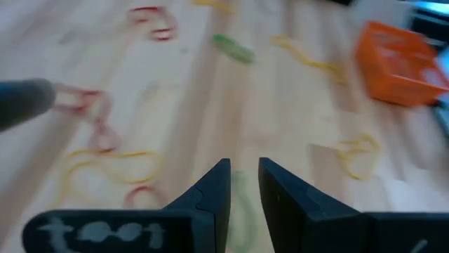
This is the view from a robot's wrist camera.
(1) What is the two-direction offset between the gripper axis and the small square orange plastic bin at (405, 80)? (Unit: centimetres)
Solution: 24.4 right; 1.1 up
(2) After a 50 centimeters push forward along its pointing axis, is the end effector still shy of the small square orange plastic bin?
Solution: no
